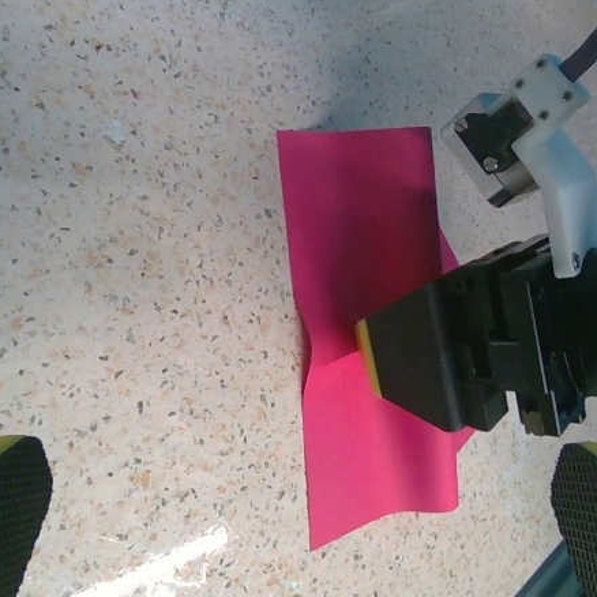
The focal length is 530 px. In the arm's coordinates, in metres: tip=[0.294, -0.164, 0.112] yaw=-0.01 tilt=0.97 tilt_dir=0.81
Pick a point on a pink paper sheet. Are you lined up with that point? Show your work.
Pink paper sheet: pixel (364, 235)
Spot straight below the gripper: (69, 418)
Error right in the picture ≈ 0.140 m
Error up in the picture ≈ 0.083 m
Picture right, in the arm's axes = (cos(yaw), sin(yaw)) = (cos(-0.01), sin(-0.01)) = (1.000, -0.010)
Picture up, in the arm's axes = (-sin(yaw), cos(yaw)) = (0.010, 1.000)
Move = error right · picture right + error up · picture up = 0.140 · (1.000, -0.010) + 0.083 · (0.010, 1.000) = (0.141, 0.082) m
Target = tip + move = (0.294, -0.164) + (0.141, 0.082) = (0.435, -0.082) m
Length of the move = √(0.141² + 0.082²) = 0.163 m
Lined up (within 0.02 m)? 0.163 ≥ 0.02, so no
